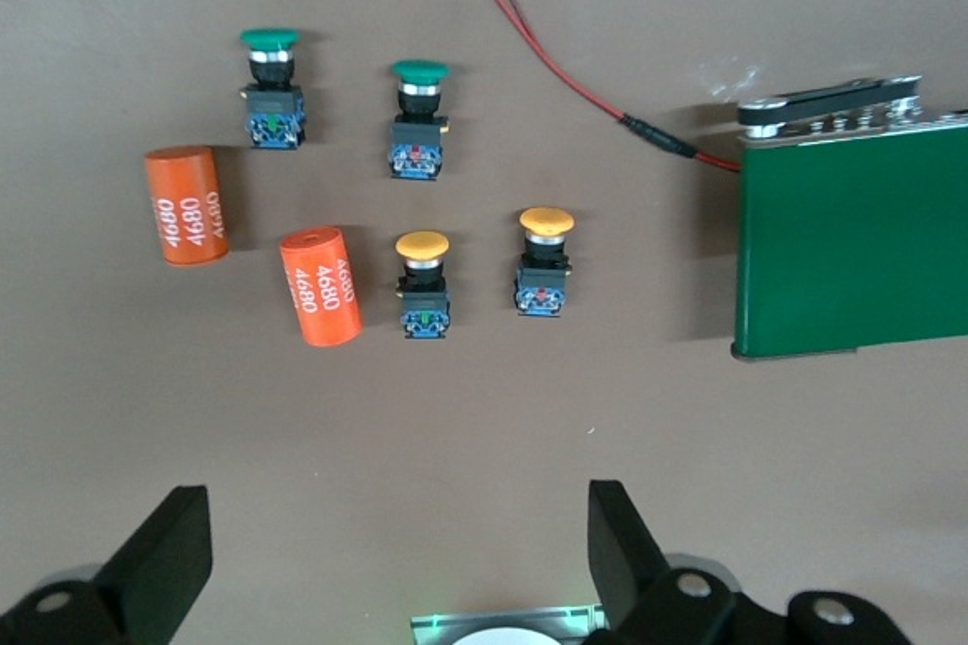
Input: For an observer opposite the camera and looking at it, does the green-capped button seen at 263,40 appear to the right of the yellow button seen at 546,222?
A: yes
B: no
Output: A
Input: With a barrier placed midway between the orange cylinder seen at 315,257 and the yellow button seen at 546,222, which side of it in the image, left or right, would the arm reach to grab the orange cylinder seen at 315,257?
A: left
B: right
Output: A
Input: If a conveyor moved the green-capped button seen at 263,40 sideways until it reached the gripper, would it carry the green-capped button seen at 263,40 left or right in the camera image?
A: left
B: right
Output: B
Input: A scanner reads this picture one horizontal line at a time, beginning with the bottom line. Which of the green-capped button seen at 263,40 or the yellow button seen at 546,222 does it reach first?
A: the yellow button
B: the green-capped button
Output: A
